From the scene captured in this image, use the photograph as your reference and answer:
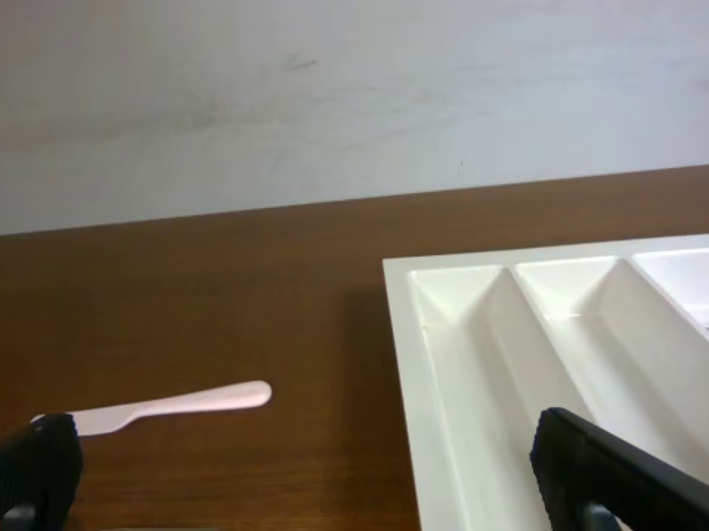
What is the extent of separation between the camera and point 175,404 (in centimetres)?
32.2

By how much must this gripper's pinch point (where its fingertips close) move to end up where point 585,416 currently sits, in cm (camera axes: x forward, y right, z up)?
(15.5, 12.5, -4.2)

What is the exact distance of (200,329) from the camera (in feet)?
1.301

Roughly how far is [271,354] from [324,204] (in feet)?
0.925

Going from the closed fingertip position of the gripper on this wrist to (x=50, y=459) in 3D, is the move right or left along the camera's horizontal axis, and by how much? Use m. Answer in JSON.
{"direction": "left", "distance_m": 0.044}

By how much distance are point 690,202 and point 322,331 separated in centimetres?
41.8

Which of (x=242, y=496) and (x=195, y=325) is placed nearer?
(x=242, y=496)

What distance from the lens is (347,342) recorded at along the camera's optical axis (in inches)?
14.60

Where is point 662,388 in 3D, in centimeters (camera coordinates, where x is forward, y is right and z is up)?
(30.7, 18.6, -7.5)

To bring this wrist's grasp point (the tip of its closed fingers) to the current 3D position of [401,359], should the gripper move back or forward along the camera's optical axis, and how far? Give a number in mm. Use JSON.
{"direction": "forward", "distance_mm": 185}

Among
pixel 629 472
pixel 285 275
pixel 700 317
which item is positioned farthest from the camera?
pixel 285 275

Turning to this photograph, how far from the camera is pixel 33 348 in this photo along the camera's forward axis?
386 mm

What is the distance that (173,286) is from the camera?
45.9 centimetres

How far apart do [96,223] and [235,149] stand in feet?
0.702

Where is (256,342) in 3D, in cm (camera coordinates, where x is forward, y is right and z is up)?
(37.7, -7.9, -6.2)

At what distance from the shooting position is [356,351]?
36.2 centimetres

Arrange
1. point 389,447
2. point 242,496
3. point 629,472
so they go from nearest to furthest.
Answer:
point 629,472, point 242,496, point 389,447

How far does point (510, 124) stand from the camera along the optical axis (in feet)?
1.897

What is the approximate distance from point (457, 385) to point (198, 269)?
11.33 inches

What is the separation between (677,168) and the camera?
0.608 m

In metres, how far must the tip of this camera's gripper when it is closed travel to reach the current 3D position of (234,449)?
0.221

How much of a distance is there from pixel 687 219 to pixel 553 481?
1.669 feet

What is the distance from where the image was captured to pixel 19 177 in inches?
22.14

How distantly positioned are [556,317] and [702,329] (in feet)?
0.324

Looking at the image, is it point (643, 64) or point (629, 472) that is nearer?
point (629, 472)

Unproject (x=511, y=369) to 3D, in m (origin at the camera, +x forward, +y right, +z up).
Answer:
(0.335, 0.105, -0.071)

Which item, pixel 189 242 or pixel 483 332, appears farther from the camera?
pixel 189 242
